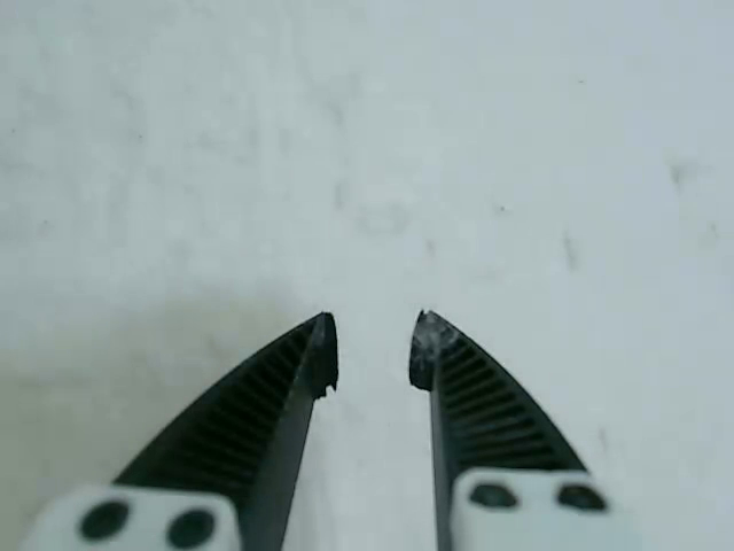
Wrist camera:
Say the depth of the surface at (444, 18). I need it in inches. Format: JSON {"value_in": 8.6}
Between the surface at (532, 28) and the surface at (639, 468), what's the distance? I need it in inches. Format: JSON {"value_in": 7.6}
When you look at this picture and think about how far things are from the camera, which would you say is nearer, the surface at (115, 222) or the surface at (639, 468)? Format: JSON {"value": "surface at (115, 222)"}
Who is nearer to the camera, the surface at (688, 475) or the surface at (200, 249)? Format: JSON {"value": "surface at (200, 249)"}
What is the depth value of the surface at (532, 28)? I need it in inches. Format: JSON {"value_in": 9.2}
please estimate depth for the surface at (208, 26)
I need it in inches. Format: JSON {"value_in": 7.1}
